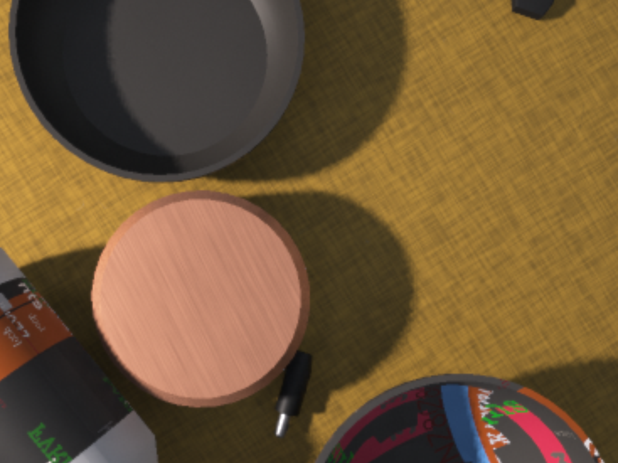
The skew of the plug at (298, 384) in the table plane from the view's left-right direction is 74 degrees.
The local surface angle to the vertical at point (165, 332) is 90 degrees.
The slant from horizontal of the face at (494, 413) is 54 degrees.
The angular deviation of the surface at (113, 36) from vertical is 90 degrees.
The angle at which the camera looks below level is 84 degrees.
